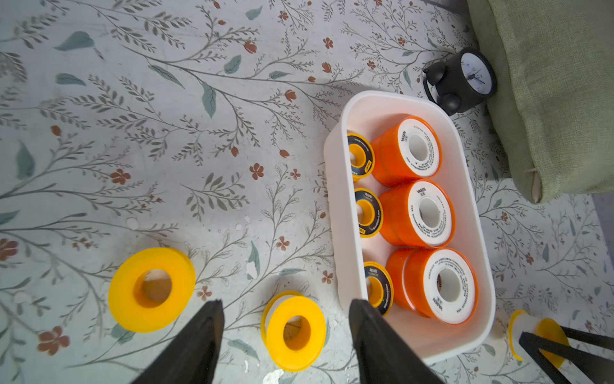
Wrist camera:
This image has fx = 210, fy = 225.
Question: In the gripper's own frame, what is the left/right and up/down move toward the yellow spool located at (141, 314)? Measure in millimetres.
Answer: 114 mm left, 65 mm down

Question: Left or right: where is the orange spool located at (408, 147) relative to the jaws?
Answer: Right

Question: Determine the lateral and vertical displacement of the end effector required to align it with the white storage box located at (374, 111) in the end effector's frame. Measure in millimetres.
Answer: 98 mm right, 51 mm up

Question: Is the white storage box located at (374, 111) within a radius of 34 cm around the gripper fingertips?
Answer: Yes

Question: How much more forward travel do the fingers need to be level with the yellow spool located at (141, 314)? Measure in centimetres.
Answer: About 4.4 cm

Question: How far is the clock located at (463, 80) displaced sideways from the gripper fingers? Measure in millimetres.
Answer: 260 mm right

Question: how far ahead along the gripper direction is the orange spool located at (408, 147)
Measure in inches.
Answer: About 6.9 in

